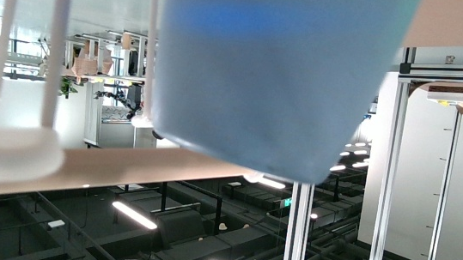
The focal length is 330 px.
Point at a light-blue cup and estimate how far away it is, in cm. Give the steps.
Pixel: (292, 45)
Edges: (163, 15), (391, 61)
Size in pixels = sqrt((391 - 163)^2 + (61 - 15)^2) = 233 px
Actual size ≈ 7.1 cm
Distance = focal length * actual size / size in pixels = 330 * 7.1 / 233 = 10.1 cm
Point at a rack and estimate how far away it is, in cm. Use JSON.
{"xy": [58, 36], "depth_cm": 9.6}
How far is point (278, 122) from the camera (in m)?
0.103
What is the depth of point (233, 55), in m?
0.097
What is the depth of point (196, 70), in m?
0.101
